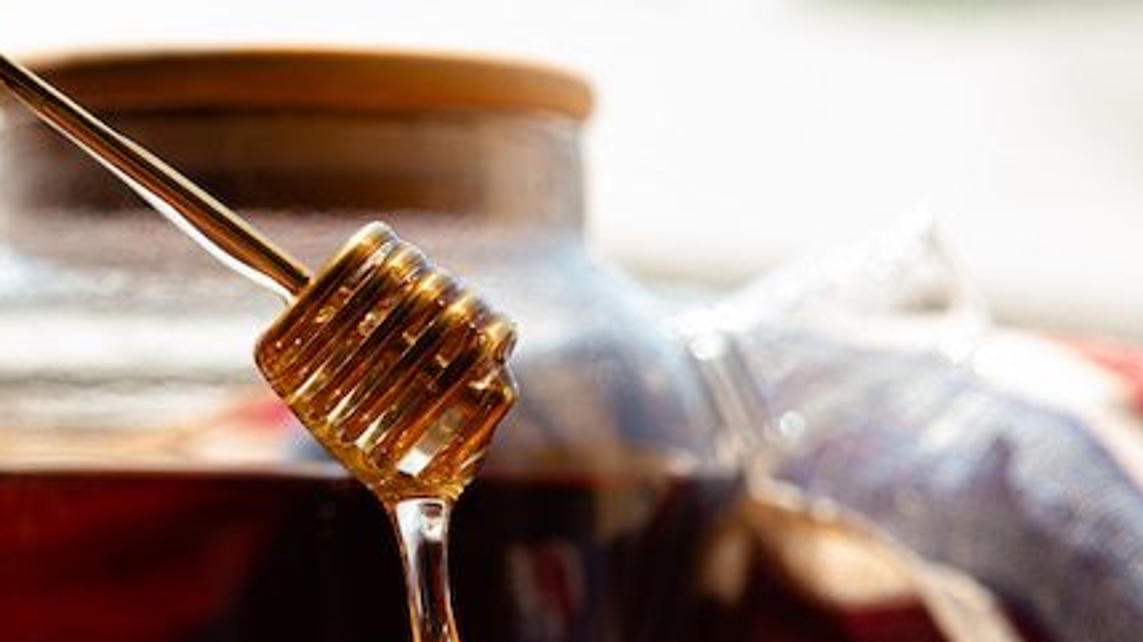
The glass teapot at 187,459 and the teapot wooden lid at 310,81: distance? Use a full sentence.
Going straight from the glass teapot at 187,459 to the teapot wooden lid at 310,81 covers 0.062 meters.

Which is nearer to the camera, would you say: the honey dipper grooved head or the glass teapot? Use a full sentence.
For the honey dipper grooved head versus the glass teapot, closer to the camera is the honey dipper grooved head.

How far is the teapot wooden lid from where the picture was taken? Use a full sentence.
Relative to the camera, the teapot wooden lid sits at a depth of 0.585 meters.

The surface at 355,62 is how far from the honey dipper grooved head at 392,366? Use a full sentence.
The straight-line distance between the honey dipper grooved head at 392,366 and the surface at 355,62 is 0.133 meters.

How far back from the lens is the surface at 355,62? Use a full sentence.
The depth of the surface at 355,62 is 0.587 meters.

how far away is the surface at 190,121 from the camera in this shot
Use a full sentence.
From where the picture was taken, the surface at 190,121 is about 0.590 meters away.

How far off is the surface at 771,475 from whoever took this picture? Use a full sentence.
In this image, the depth of the surface at 771,475 is roughly 0.685 meters.

